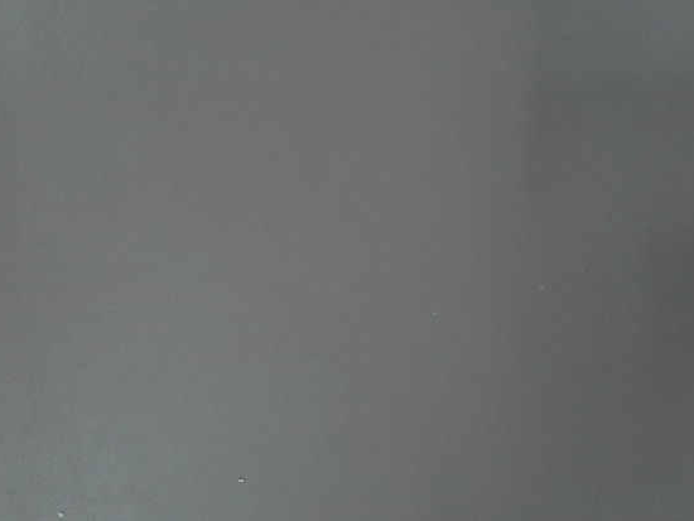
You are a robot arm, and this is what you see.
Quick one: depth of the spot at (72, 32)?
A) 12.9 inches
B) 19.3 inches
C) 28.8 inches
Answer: A
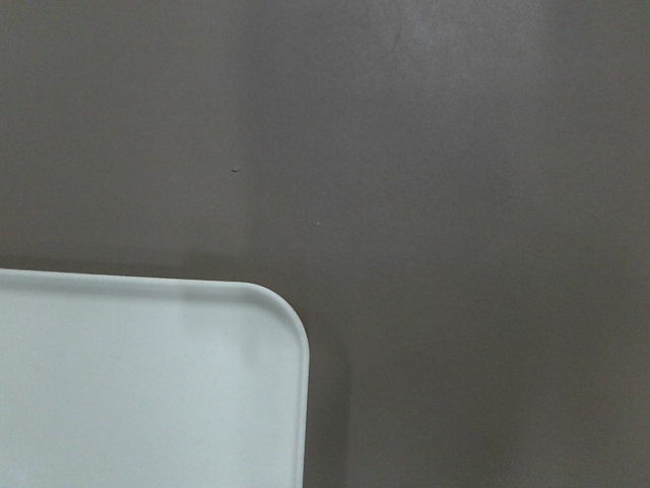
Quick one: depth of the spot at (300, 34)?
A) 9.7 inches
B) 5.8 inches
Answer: A
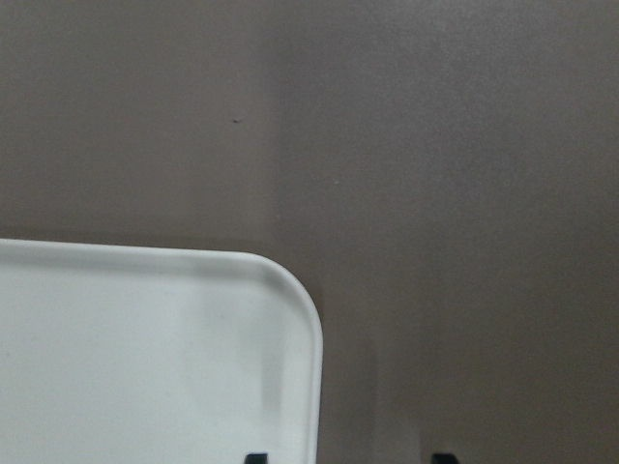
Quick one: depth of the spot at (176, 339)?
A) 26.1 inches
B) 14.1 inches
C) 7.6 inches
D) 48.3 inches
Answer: C
